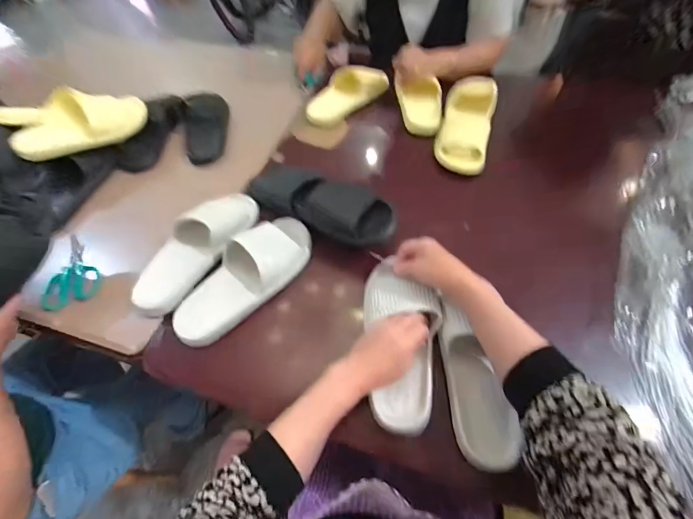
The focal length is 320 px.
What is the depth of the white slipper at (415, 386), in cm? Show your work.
Edge pixels: (405, 278), (393, 433)
Real span across the line of sight ≈ 22.4 cm
Apparent span = √((405 - 393)² + (433 - 278)²) = 155 px
Distance = focal length × real span / apparent span = 320 × 22.4 / 155 = 46.2 cm
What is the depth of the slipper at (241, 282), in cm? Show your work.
Edge pixels: (174, 333), (304, 225)
Real span across the line of sight ≈ 28.0 cm
Apparent span = √((304 - 174)² + (333 - 225)²) = 169 px
Distance = focal length × real span / apparent span = 320 × 28.0 / 169 = 53.0 cm
